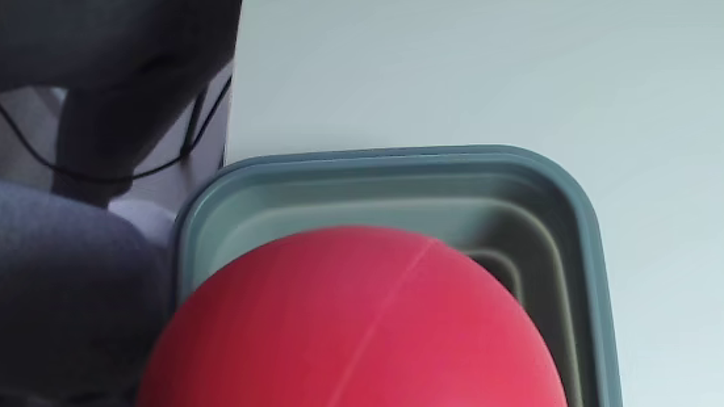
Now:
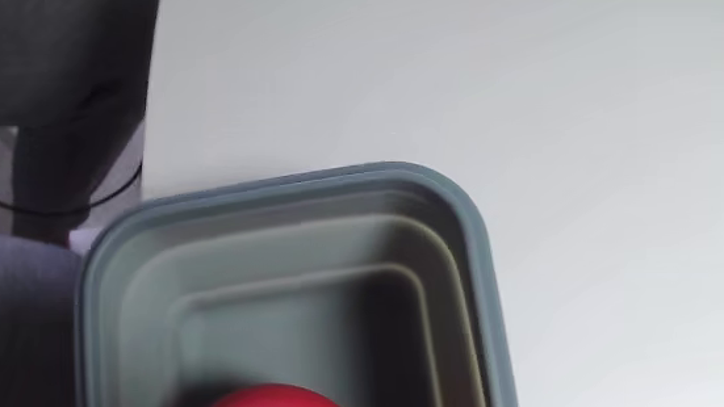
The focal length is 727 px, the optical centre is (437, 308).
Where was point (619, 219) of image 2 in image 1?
[700, 232]
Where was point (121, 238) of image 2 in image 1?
[220, 193]
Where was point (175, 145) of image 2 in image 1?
[260, 112]
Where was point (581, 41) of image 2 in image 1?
[669, 55]
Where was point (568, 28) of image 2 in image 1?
[657, 41]
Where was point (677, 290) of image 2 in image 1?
out of view
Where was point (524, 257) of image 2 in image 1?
[610, 260]
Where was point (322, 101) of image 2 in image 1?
[415, 85]
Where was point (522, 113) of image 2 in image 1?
[612, 119]
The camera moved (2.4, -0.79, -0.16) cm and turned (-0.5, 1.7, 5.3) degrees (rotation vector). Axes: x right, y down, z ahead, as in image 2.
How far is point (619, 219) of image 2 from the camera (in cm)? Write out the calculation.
Match in image 1: (700, 232)
Lens distortion: too large to triangulate
Depth by eye ≈ 29.1 cm
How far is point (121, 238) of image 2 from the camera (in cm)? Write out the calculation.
Match in image 1: (220, 193)
Lens distortion: too large to triangulate
Depth by eye ≈ 19.9 cm
